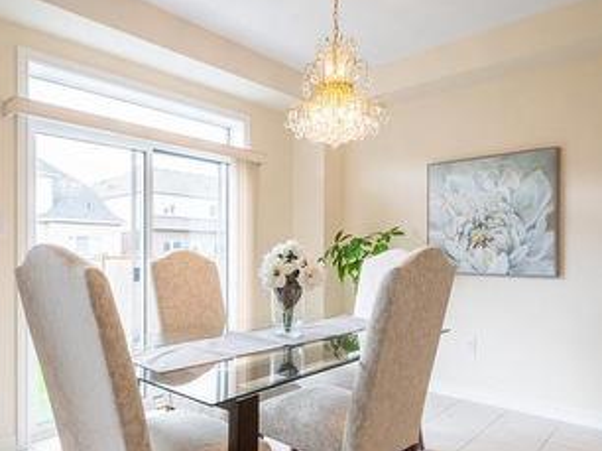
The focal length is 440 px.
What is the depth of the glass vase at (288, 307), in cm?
212.3
